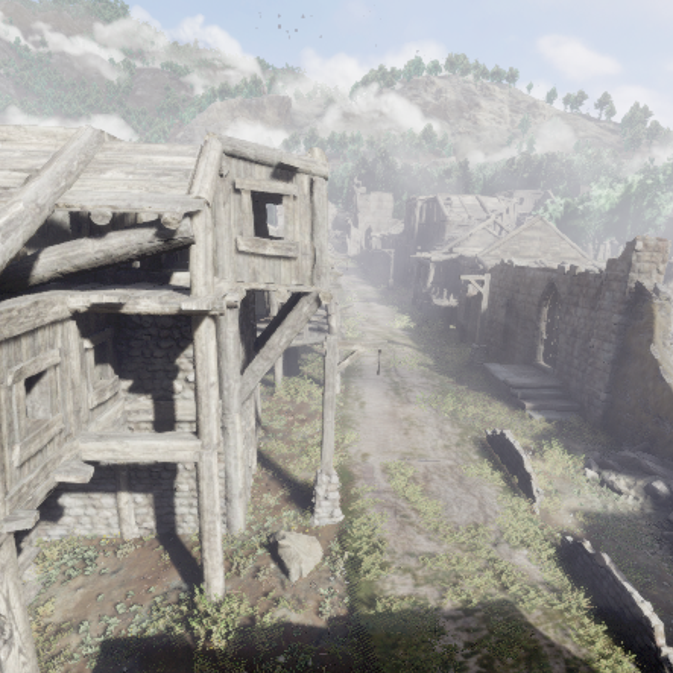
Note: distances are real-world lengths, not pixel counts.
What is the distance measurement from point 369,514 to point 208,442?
17.4 ft

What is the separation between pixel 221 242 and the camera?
413 inches

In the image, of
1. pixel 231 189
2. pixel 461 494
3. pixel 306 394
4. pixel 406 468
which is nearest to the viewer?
pixel 231 189

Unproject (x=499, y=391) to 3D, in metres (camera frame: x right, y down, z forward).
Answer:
(7.26, 2.48, 21.92)

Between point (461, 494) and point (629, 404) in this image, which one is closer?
point (461, 494)

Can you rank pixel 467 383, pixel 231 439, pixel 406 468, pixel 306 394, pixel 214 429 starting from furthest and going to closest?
pixel 467 383 → pixel 306 394 → pixel 406 468 → pixel 231 439 → pixel 214 429

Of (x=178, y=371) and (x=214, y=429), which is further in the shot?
(x=178, y=371)

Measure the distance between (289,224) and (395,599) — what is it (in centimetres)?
817

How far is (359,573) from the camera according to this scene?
10.5 m

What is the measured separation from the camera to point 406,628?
933 cm

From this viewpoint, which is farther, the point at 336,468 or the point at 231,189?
the point at 336,468

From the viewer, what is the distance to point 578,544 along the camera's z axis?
36.4ft

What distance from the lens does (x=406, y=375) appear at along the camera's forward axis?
74.6ft

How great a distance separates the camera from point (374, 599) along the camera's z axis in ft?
32.8

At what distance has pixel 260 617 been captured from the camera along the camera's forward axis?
9623 mm

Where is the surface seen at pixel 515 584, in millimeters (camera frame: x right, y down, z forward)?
(3856, 5351, 10422)

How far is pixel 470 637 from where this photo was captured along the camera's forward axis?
9204 millimetres

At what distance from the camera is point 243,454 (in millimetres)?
12349

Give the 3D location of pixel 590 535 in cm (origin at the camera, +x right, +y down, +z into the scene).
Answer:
(645, 508, 1239)

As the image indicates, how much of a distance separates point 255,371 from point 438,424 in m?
8.72

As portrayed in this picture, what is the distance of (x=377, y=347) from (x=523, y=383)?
37.4ft

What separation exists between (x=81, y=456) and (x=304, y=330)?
1217 centimetres

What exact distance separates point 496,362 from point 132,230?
21783 millimetres
